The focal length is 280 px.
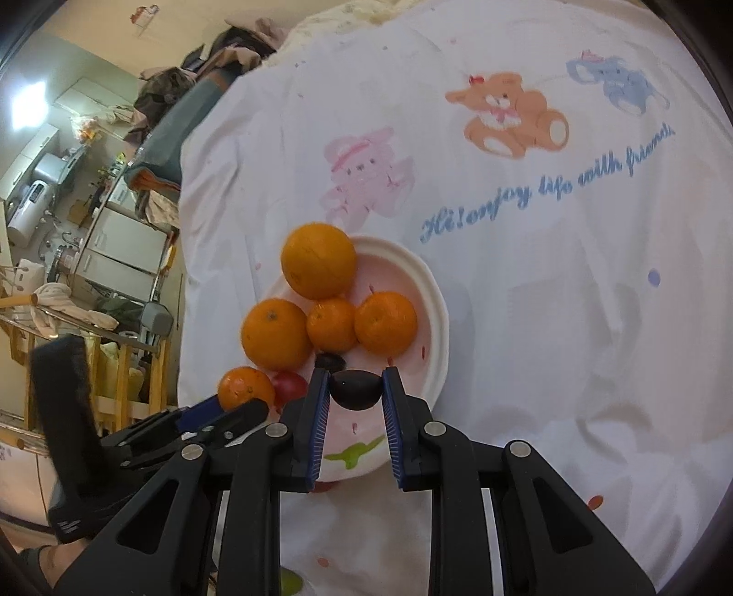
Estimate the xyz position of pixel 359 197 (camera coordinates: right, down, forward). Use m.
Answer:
(0.004, -0.106, 0.266)

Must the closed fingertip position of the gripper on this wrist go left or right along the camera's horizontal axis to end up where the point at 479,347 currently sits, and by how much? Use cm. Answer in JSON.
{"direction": "right", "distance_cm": 7.5}

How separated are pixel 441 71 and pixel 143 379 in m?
2.098

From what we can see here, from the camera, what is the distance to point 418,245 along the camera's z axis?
21.3 cm

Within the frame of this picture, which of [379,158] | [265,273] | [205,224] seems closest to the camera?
[379,158]

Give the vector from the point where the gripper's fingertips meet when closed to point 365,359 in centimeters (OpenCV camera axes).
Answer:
(0.7, 0.6, 8.9)

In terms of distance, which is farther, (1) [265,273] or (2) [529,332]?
(1) [265,273]

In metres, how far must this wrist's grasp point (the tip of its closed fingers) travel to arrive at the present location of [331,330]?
0.083

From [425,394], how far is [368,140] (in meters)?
0.277

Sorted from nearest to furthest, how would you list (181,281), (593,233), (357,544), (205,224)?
1. (593,233)
2. (357,544)
3. (205,224)
4. (181,281)

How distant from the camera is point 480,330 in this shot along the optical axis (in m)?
0.163

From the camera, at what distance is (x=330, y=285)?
21.1cm

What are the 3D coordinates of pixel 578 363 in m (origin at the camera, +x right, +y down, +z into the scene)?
(0.132, 0.035, 0.126)

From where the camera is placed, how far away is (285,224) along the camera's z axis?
311mm

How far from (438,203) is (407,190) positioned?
0.037 m

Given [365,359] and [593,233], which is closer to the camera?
[593,233]

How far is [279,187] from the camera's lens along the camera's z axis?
1.111 ft

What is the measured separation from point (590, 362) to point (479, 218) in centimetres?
12.7

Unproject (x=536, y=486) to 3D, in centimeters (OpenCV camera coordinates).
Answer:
(4.7, 4.7, 5.1)

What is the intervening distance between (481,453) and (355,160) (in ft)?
0.993

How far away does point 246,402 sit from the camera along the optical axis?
0.579ft

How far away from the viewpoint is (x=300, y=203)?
30.7 centimetres

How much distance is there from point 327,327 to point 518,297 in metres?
0.136

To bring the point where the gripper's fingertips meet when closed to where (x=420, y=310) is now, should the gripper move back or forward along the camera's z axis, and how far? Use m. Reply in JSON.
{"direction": "forward", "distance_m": 0.060}

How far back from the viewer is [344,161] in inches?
11.71

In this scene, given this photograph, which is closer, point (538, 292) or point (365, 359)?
point (538, 292)

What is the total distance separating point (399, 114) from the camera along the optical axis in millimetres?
272
